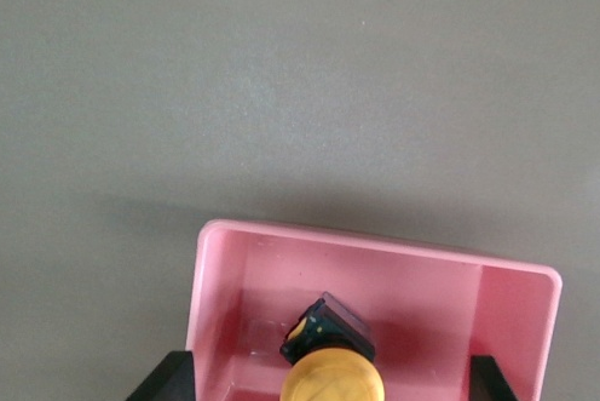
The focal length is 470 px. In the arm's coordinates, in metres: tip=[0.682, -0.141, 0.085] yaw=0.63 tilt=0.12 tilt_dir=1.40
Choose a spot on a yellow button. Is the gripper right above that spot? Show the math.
Yellow button: pixel (333, 394)
Spot straight below the gripper: (335, 351)
Offset right in the picture ~ -0.001 m
Offset up in the picture ~ -0.014 m
Picture right, in the arm's axes = (cos(yaw), sin(yaw)) = (cos(0.63), sin(0.63)) = (0.808, 0.589)
Picture up, in the arm's axes = (-sin(yaw), cos(yaw)) = (-0.589, 0.808)
Move = offset right * picture right + offset up * picture up = -0.001 * (0.808, 0.589) + (-0.014) * (-0.589, 0.808) = (0.007, -0.012) m
Target = tip + move = (0.682, -0.141) + (0.007, -0.012) = (0.689, -0.153) m
Distance to move = sqrt(0.007**2 + (-0.012)**2) = 0.014 m
Lined up (within 0.02 m)? 0.014 < 0.02, so yes
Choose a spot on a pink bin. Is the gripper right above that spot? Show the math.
Pink bin: pixel (438, 308)
Spot straight below the gripper: (335, 351)
Offset right in the picture ~ 0.058 m
Offset up in the picture ~ -0.007 m (measured in the arm's xy plane; from this camera angle, the point appears above the landing spot)
Picture right, in the arm's axes = (cos(yaw), sin(yaw)) = (cos(0.63), sin(0.63)) = (0.808, 0.589)
Picture up, in the arm's axes = (-sin(yaw), cos(yaw)) = (-0.589, 0.808)
Move = offset right * picture right + offset up * picture up = 0.058 * (0.808, 0.589) + (-0.007) * (-0.589, 0.808) = (0.051, 0.029) m
Target = tip + move = (0.682, -0.141) + (0.051, 0.029) = (0.733, -0.112) m
Distance to move = sqrt(0.051**2 + 0.029**2) = 0.059 m
Lined up (within 0.02 m)? 0.059 >= 0.02, so no
